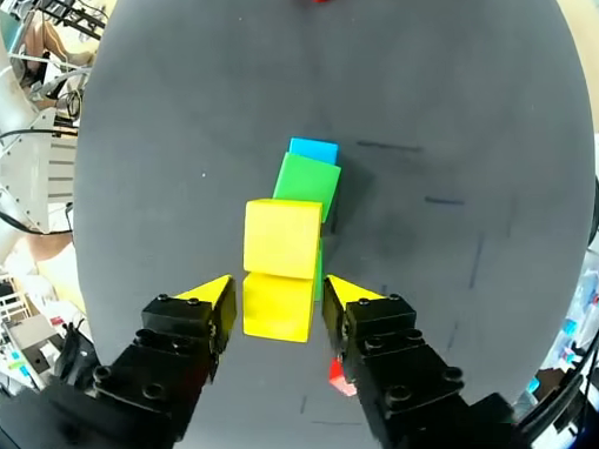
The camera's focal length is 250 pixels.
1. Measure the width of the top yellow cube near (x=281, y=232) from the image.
around 3.0 cm
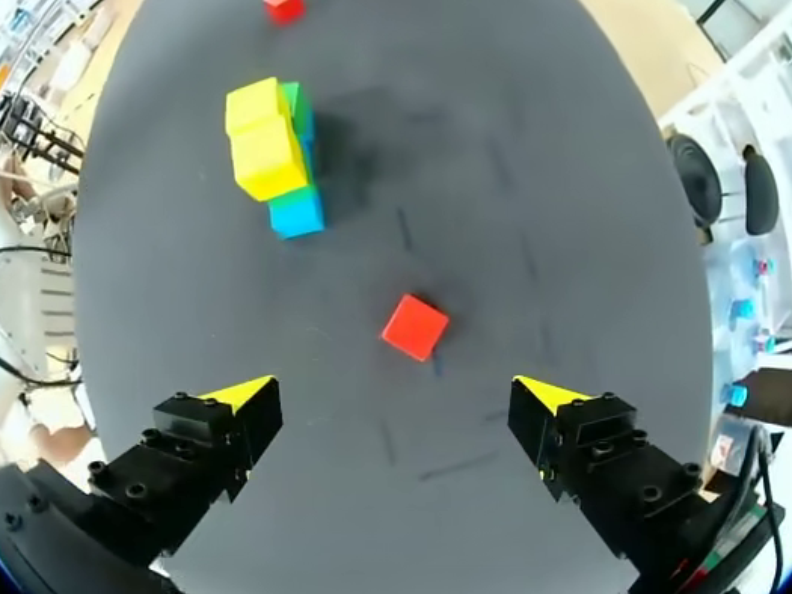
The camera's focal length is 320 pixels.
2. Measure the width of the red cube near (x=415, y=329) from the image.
around 3.0 cm
